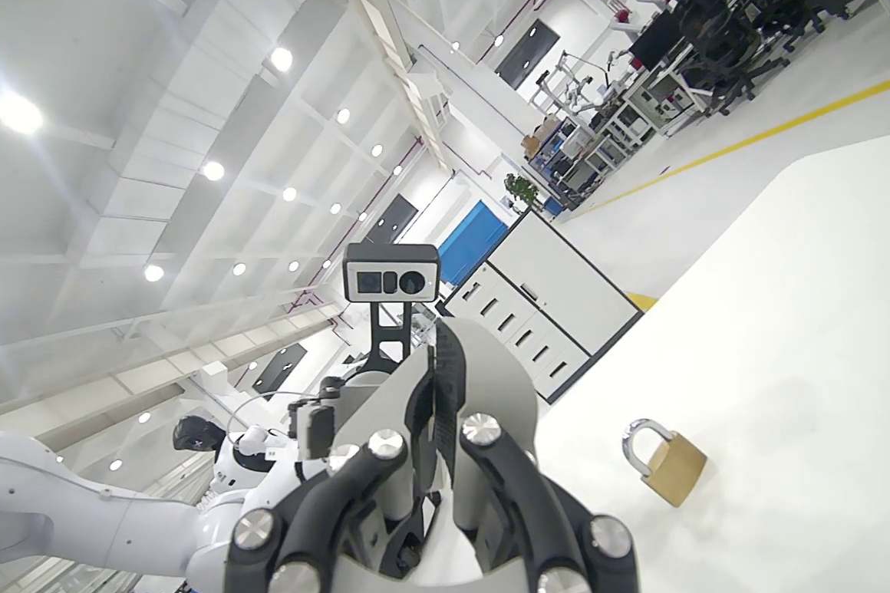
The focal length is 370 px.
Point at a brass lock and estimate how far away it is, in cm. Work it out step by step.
Location: (668, 464)
Endpoints: (642, 481), (679, 433)
Size in the image = √((679 − 642)² + (481 − 433)²) = 61 px
True size ≈ 4.4 cm
Distance = focal length × true size ÷ size in the image = 370 × 4.4 ÷ 61 = 26.7 cm
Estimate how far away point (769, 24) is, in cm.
320.1
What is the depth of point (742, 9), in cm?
315.8
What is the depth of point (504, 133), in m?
5.003
